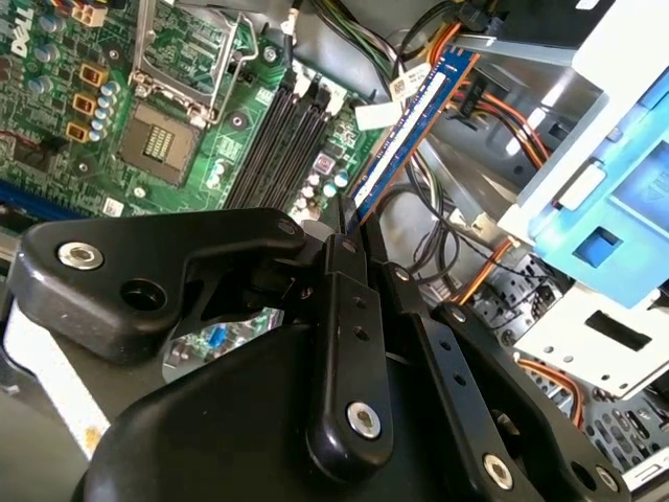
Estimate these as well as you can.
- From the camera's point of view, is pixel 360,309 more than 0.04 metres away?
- Yep
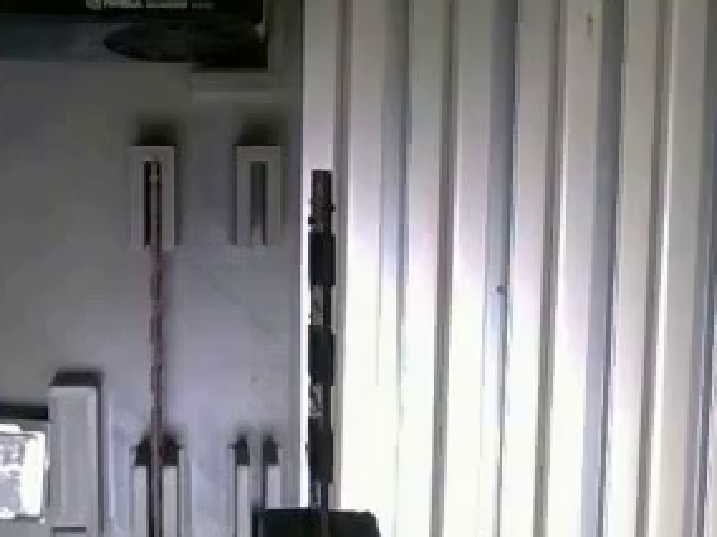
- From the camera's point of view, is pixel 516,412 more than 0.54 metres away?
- Nope
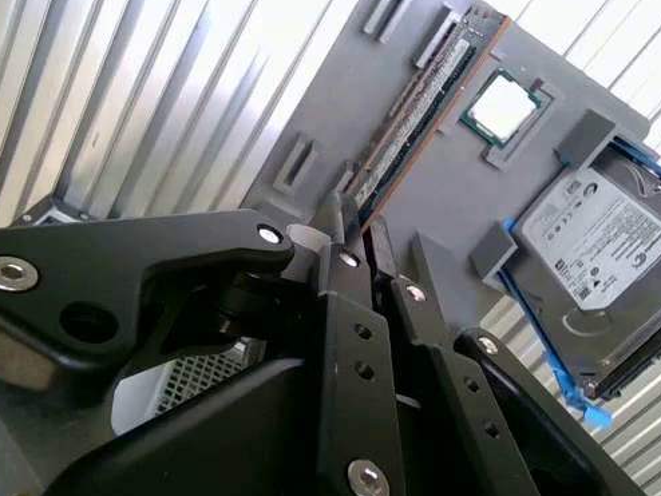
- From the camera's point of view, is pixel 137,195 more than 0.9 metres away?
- Nope
